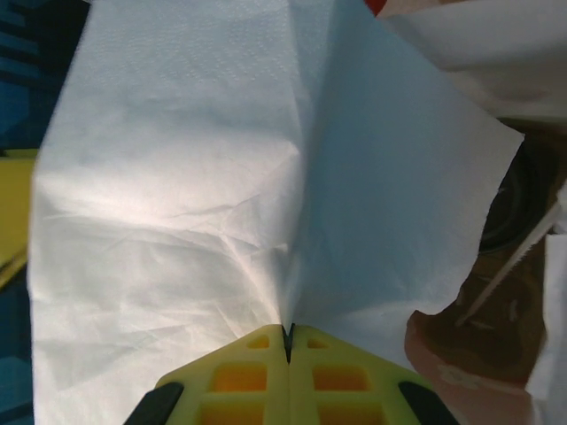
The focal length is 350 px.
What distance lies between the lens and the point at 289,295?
96mm

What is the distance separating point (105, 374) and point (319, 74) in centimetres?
11.8

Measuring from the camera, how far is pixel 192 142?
10.6 centimetres

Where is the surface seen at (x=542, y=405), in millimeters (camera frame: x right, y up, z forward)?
(98, -72, 131)

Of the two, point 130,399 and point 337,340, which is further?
point 130,399

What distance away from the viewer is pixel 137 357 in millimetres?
114

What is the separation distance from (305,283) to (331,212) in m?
0.027

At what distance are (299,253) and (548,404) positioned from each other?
0.372ft

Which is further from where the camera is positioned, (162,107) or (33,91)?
(33,91)

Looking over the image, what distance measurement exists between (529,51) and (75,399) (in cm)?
40.8

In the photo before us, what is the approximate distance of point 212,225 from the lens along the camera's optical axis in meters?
0.109

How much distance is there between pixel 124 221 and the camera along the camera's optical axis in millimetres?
114

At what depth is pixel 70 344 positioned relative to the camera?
11.5 cm

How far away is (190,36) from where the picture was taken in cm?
10.3

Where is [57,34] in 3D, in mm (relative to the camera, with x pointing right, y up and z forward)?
(-431, 344, 650)

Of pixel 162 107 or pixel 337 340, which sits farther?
pixel 162 107

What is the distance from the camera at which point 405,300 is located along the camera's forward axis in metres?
0.134

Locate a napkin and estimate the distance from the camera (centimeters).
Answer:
(204, 177), 10.6 centimeters
